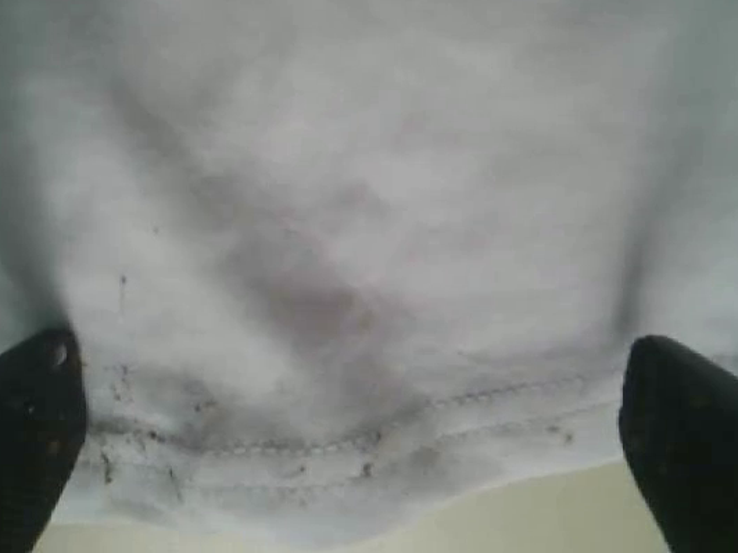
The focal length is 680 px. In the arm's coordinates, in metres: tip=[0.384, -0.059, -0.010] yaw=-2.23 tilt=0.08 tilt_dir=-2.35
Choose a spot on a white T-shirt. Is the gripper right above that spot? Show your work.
White T-shirt: at (354, 168)
Where the gripper would land: (347, 347)
Gap right in the picture: about 0.000 m
Gap up in the picture: about 0.036 m
Picture right, in the arm's axes = (cos(yaw), sin(yaw)) = (cos(-2.23), sin(-2.23)) = (-0.612, -0.790)
Picture up, in the arm's axes = (-sin(yaw), cos(yaw)) = (0.790, -0.612)
Move = gap right * picture right + gap up * picture up = 0.000 * (-0.612, -0.790) + 0.036 * (0.790, -0.612) = (0.028, -0.022) m
New position = tip + move = (0.384, -0.059) + (0.028, -0.022) = (0.412, -0.081) m
Length of the move = sqrt(0.028^2 + (-0.022)^2) = 0.036 m
Lined up (within 0.02 m)? 0.036 >= 0.02, so no
